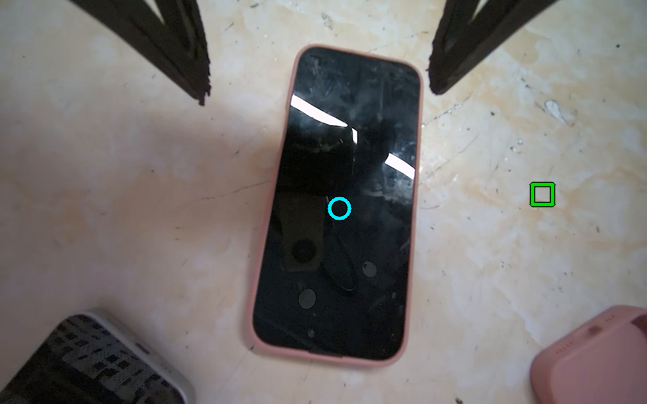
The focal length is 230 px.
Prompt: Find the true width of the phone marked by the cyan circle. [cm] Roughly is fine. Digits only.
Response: 8

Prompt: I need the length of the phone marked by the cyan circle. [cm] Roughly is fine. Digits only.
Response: 16

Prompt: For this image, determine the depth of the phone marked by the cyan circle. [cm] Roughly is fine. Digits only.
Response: 12

